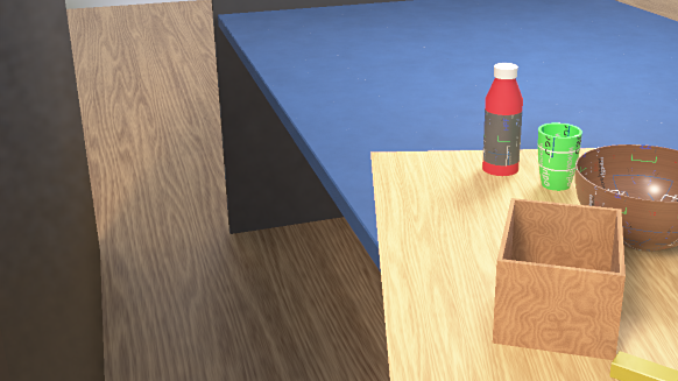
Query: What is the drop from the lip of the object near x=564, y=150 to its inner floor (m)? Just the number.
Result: 0.068
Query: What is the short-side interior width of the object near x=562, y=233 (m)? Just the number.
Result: 0.098
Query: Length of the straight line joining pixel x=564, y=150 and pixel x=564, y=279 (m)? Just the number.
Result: 0.339
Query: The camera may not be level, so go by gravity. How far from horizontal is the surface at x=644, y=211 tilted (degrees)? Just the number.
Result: 86
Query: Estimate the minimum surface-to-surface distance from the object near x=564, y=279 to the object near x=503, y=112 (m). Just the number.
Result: 0.247
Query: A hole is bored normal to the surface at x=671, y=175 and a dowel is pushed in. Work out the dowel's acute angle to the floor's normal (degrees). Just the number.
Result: 75
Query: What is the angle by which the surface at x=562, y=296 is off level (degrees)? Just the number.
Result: 90
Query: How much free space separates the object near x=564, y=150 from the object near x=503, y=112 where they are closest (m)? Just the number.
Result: 0.031
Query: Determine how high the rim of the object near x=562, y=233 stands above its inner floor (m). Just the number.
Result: 0.080
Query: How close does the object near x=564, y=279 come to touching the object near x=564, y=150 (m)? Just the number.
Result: 0.207
